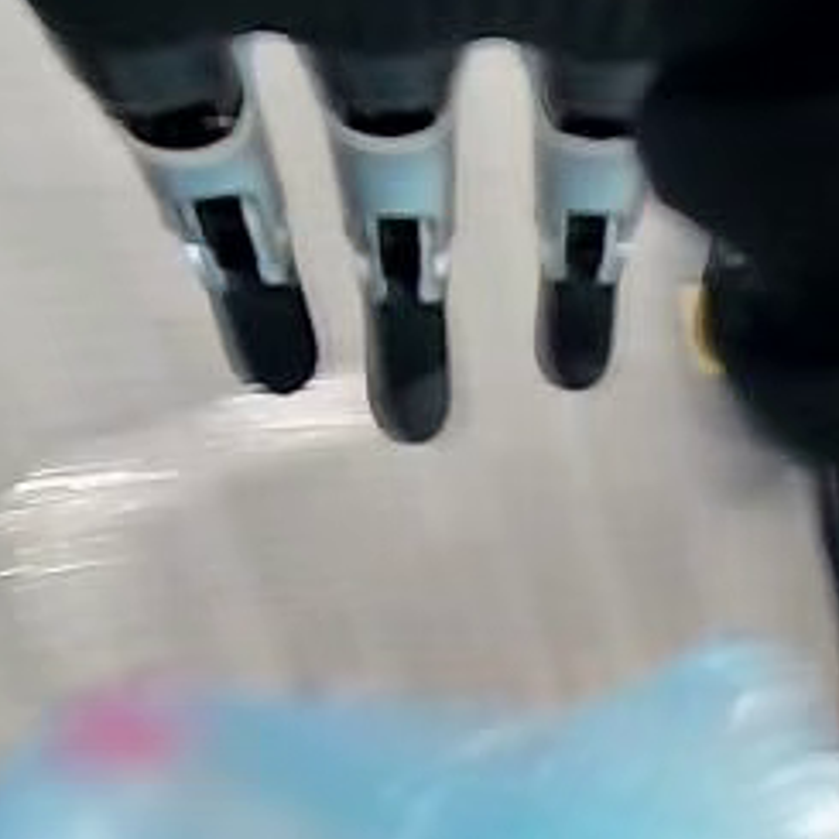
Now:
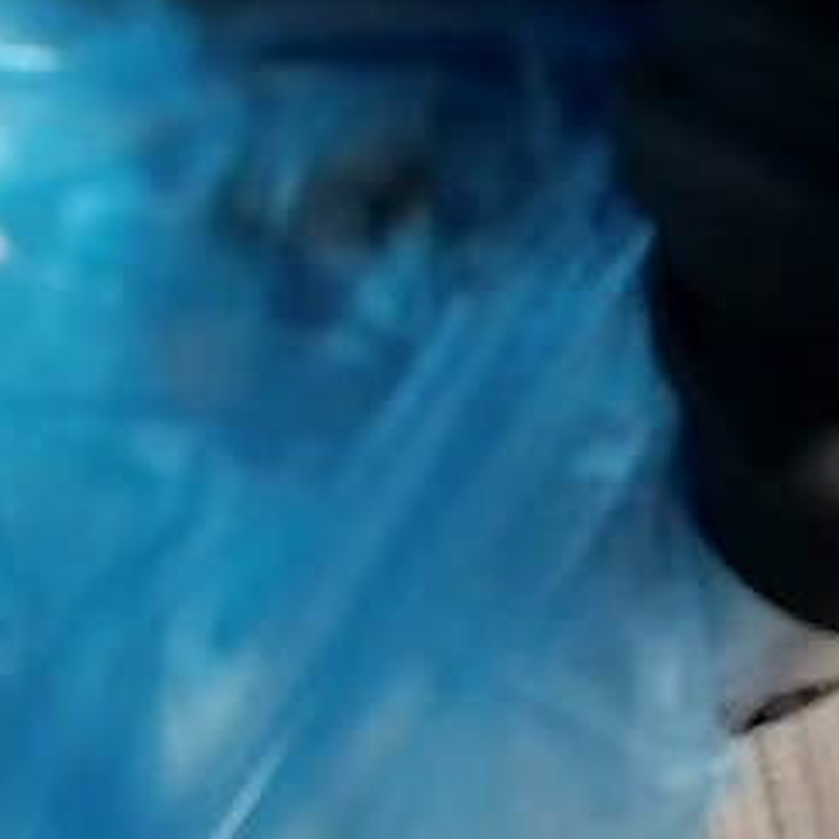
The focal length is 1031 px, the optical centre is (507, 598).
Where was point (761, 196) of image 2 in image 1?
on the gripper
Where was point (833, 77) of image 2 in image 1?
on the gripper
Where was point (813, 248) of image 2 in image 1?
on the gripper
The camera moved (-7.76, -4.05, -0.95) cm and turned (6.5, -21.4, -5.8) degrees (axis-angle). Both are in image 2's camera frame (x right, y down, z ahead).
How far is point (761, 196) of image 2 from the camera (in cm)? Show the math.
Match in image 1: it moves with the camera, so can't triangulate
Depth ≈ 6.9 cm
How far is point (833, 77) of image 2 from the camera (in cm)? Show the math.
Match in image 1: it moves with the camera, so can't triangulate
Depth ≈ 6.0 cm
